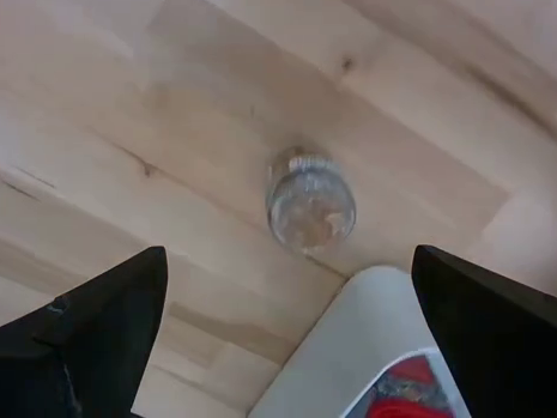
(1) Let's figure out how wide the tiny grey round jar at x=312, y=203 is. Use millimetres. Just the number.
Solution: 39
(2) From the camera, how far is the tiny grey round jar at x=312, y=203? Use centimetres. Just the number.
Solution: 16.6
